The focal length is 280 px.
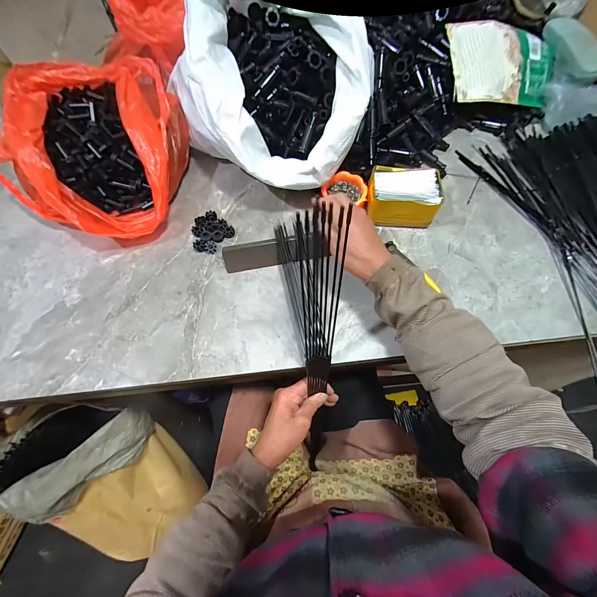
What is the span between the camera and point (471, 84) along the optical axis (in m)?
0.55

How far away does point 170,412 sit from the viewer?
1070 millimetres

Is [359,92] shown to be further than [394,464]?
No

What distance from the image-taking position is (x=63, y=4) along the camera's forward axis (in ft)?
2.66

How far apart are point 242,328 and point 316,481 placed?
0.26 meters

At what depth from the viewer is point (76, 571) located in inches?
38.42

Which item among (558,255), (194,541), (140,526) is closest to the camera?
(194,541)

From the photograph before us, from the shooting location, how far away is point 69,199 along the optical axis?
0.43 meters

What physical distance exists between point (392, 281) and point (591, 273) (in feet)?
1.25

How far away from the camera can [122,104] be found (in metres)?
0.45

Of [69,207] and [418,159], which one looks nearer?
[69,207]

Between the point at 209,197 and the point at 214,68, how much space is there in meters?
0.19

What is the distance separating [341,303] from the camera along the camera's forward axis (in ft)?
1.42

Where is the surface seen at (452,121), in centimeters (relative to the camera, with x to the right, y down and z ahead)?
(32.8, -37.8, 60.2)

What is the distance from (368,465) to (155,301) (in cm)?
44.0

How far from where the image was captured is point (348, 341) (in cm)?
40.6

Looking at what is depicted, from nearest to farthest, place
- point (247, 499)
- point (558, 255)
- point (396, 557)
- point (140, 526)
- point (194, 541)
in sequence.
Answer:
point (396, 557) < point (194, 541) < point (247, 499) < point (558, 255) < point (140, 526)

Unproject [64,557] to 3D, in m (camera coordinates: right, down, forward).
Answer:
(-0.820, 0.908, 0.990)

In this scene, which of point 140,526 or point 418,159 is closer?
point 418,159

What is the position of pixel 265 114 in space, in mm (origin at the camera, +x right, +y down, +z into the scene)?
(-56, -318, 487)

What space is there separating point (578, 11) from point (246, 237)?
36.79 inches

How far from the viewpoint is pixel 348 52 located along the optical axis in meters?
0.41

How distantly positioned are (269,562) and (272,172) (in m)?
0.46
